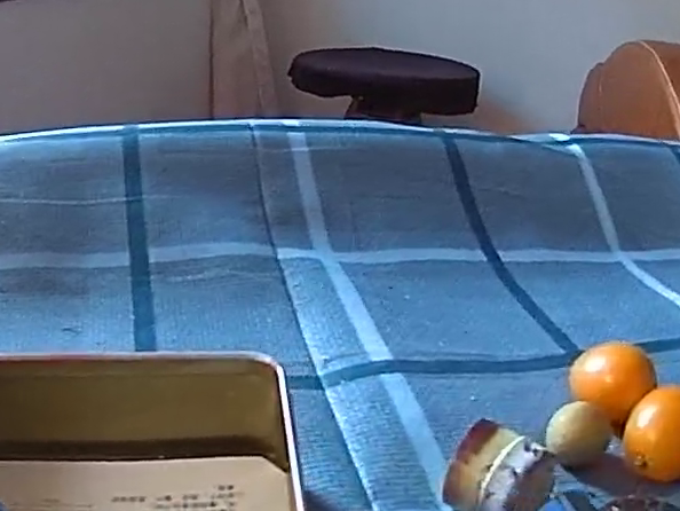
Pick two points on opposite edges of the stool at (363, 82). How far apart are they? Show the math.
Physical span ~ 58.1 cm
Endpoints: (288, 74), (477, 94)
Apparent span = sqrt((477 - 288)**2 + (94 - 74)**2) = 190 px
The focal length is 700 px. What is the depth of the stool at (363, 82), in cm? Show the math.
Depth = focal length * physical span / apparent span = 700 * 58.1 / 190 = 214.1 cm
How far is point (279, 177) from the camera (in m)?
0.42
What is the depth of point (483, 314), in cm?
35.6
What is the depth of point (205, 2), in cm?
226.8
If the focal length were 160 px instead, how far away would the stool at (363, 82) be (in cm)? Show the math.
Depth = focal length * physical span / apparent span = 160 * 58.1 / 190 = 48.9 cm
